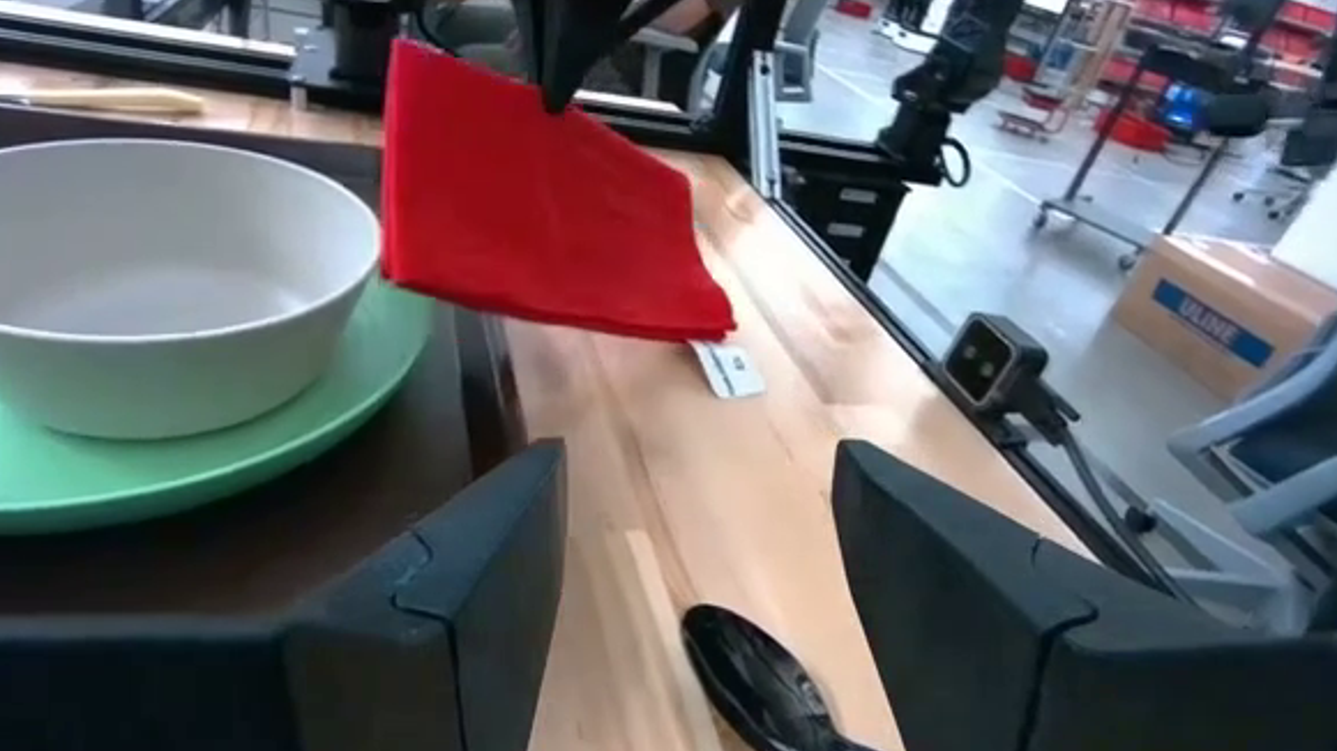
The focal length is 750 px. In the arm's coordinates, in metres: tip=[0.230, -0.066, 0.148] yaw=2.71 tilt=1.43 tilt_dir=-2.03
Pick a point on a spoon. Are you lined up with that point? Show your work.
Spoon: at (764, 692)
Where the gripper would land, going straight down: below the image
Gap right in the image ~ 0.058 m
Gap up in the image ~ 0.075 m
Image right, in the arm's axes = (cos(yaw), sin(yaw)) = (cos(2.71), sin(2.71)) = (-0.908, 0.418)
Image up, in the arm's axes = (-sin(yaw), cos(yaw)) = (-0.418, -0.908)
Move = gap right * image right + gap up * image up = 0.058 * (-0.908, 0.418) + 0.075 * (-0.418, -0.908) = (-0.084, -0.044) m
Target = tip + move = (0.230, -0.066) + (-0.084, -0.044) = (0.146, -0.110) m
Distance to move = sqrt((-0.084)**2 + (-0.044)**2) = 0.095 m
Lined up (within 0.02 m)? 0.095 >= 0.02, so no
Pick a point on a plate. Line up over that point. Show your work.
Plate: at (1, 478)
Where the gripper would land, going straight down: below the image
Gap right in the image ~ -0.217 m
Gap up in the image ~ 0.122 m
Image right, in the arm's axes = (cos(yaw), sin(yaw)) = (cos(2.71), sin(2.71)) = (-0.908, 0.418)
Image up, in the arm's axes = (-sin(yaw), cos(yaw)) = (-0.418, -0.908)
Move = gap right * image right + gap up * image up = -0.217 * (-0.908, 0.418) + 0.122 * (-0.418, -0.908) = (0.146, -0.201) m
Target = tip + move = (0.230, -0.066) + (0.146, -0.201) = (0.376, -0.267) m
Distance to move = sqrt(0.146**2 + (-0.201)**2) = 0.248 m
Lined up already (within 0.02 m)? 0.248 >= 0.02, so no
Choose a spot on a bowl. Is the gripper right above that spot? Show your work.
Bowl: at (139, 270)
Where the gripper would land, going straight down: below the image
Gap right in the image ~ -0.239 m
Gap up in the image ~ 0.249 m
Image right, in the arm's axes = (cos(yaw), sin(yaw)) = (cos(2.71), sin(2.71)) = (-0.908, 0.418)
Image up, in the arm's axes = (-sin(yaw), cos(yaw)) = (-0.418, -0.908)
Move = gap right * image right + gap up * image up = -0.239 * (-0.908, 0.418) + 0.249 * (-0.418, -0.908) = (0.113, -0.326) m
Target = tip + move = (0.230, -0.066) + (0.113, -0.326) = (0.343, -0.392) m
Distance to move = sqrt(0.113**2 + (-0.326)**2) = 0.345 m
Lined up (within 0.02 m)? 0.345 >= 0.02, so no
